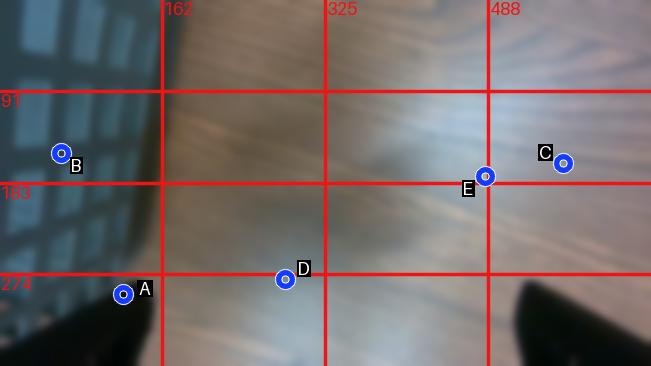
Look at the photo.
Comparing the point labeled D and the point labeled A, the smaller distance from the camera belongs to the point labeled A.
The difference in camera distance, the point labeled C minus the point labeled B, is 77 mm.
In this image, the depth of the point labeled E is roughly 226 mm.
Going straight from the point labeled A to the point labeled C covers 254 mm.
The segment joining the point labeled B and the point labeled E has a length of 240 mm.
